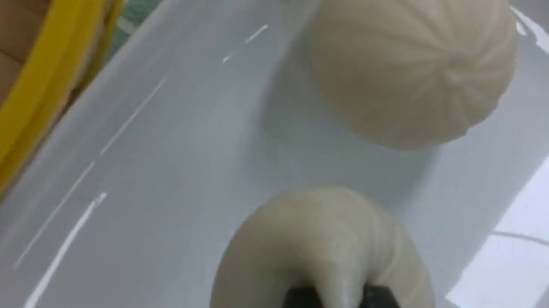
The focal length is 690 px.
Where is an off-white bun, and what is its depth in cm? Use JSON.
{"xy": [413, 25], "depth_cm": 15.6}
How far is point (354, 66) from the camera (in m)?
0.164
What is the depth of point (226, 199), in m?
0.189
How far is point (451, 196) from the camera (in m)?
0.207
